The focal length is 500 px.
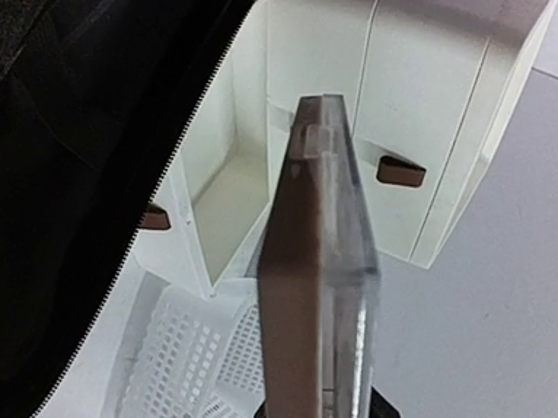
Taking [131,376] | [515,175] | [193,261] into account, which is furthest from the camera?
[515,175]

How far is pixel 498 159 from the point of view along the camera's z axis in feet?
2.466

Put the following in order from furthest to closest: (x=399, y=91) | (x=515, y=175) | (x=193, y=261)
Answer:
(x=515, y=175) > (x=193, y=261) > (x=399, y=91)

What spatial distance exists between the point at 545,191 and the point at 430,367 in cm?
34.1

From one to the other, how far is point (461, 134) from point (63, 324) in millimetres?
278

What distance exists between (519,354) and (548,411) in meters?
0.113

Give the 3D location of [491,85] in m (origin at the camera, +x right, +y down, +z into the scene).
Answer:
(0.135, -0.080, 0.292)

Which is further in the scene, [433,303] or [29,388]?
[433,303]

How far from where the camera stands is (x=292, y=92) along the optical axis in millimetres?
381

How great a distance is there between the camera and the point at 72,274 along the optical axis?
0.624 feet

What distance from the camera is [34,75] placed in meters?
0.183

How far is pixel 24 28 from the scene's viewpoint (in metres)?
0.109

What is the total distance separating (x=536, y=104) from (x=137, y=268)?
0.674 m

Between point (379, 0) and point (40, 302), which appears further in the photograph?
point (379, 0)

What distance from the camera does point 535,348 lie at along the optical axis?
69.5 centimetres

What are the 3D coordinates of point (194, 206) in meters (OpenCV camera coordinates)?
(-0.086, -0.003, 0.504)

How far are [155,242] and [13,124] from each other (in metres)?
0.220

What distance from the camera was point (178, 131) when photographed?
0.203 metres

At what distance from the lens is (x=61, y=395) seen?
402mm

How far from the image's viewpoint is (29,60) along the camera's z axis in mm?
178

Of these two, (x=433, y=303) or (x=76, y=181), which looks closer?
(x=76, y=181)

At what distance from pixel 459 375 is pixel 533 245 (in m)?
0.239

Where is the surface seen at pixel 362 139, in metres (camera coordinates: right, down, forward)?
(0.064, -0.055, 0.382)
